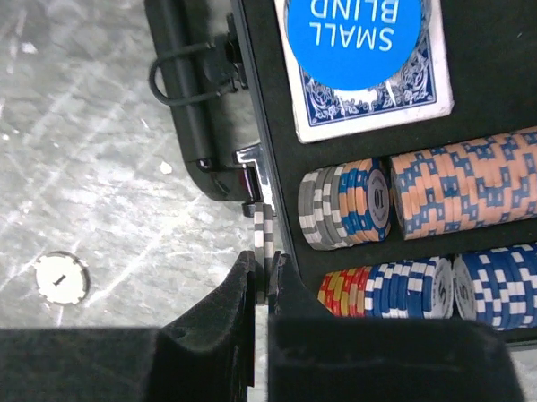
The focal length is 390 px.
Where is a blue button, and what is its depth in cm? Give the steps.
Position in the image: (352, 36)
Endpoints: (290, 45), (414, 45)
Apparent span = 414 - 290 = 124 px
Real span ~ 4.7 cm
Depth = focal length * real span / apparent span = 390 * 4.7 / 124 = 14.8 cm
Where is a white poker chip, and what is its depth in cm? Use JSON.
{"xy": [60, 268], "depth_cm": 27.1}
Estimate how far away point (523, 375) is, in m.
0.249
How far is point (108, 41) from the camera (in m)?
0.233
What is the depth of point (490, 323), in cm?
17.4
